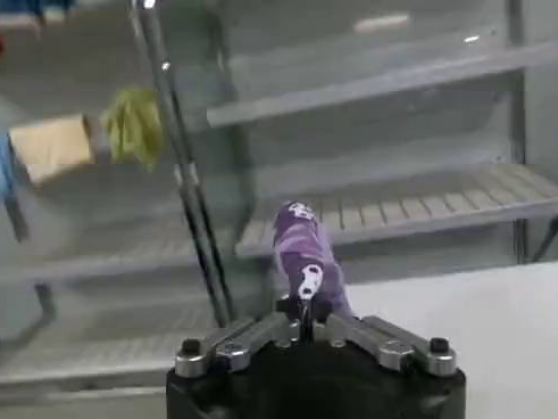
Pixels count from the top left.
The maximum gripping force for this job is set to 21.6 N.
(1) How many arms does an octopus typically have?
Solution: Eight arms
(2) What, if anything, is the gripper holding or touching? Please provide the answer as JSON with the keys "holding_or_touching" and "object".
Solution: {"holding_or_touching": true, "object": "purple item with white markings"}
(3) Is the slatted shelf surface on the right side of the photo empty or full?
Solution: Mostly empty
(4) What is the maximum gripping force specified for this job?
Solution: 21.6 N
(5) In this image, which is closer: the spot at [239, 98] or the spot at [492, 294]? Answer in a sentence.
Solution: When the spot at [239, 98] and the spot at [492, 294] are compared by distance to the camera, the closer is the spot at [492, 294].
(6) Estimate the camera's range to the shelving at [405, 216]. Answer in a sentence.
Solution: The shelving at [405, 216] sits 102 cm from the camera.
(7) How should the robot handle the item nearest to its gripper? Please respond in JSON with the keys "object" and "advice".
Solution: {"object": "purple item with white markings", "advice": "Keep a gentle but secure grip and move it slowly, keeping it clear of the shelf edges."}
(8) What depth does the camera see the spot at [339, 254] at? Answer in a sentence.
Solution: The spot at [339, 254] has a depth from the camera of 139 cm.
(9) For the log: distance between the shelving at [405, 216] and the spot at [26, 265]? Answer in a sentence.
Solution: distance from the shelving at [405, 216] to the spot at [26, 265] is roughly 118 cm
